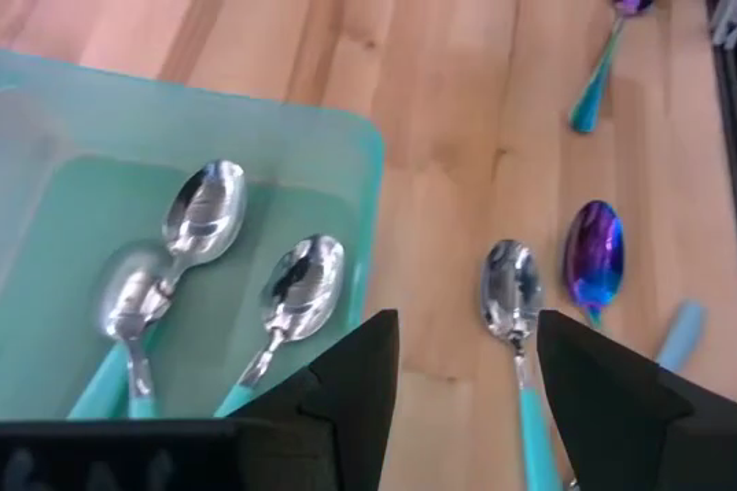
[request] Sweeping left in the camera image, does the gripper travel toward or away from the teal handle at [540, 465]?
[reply] away from
[request] Suppose a fan blew on the teal handle at [540, 465] from the side that faces the centre of the picture. Which way would it get pushed, left or right?
[reply] right
[request] Assuming grippers parked at each side edge of the image and the closer one picks things up, will the right gripper pick up the teal-handled utensil at [512, 296]?
[reply] yes
